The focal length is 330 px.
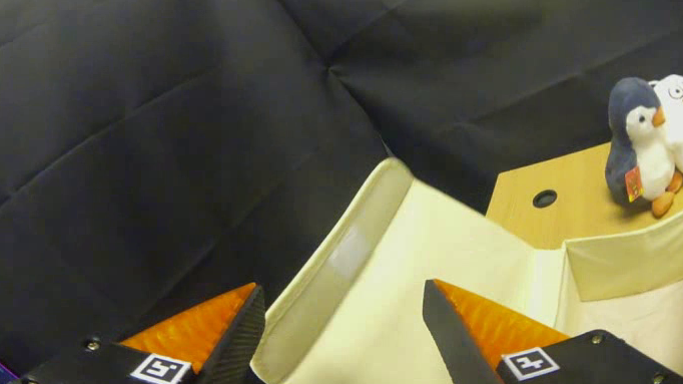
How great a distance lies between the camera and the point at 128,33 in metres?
0.522

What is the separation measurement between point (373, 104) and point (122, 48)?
67.6 centimetres

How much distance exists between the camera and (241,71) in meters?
0.689

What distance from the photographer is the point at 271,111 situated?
0.726 meters

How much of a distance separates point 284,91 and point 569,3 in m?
0.721

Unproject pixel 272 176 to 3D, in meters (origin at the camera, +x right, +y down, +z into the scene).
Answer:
(-0.150, -0.036, 0.710)

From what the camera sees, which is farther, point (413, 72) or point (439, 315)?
point (413, 72)

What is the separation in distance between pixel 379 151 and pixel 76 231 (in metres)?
0.768

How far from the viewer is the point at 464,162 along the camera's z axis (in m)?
0.880

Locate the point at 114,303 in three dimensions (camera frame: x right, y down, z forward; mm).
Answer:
(-411, 248, 466)

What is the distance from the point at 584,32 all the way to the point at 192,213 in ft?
3.091

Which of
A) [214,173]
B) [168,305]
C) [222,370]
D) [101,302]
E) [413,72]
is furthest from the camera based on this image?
[413,72]

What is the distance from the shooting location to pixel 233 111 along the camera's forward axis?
26.31 inches

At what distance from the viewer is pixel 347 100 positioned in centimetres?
86.3

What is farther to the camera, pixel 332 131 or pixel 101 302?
pixel 332 131

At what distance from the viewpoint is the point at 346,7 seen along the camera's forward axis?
733 millimetres

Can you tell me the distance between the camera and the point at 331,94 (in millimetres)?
836
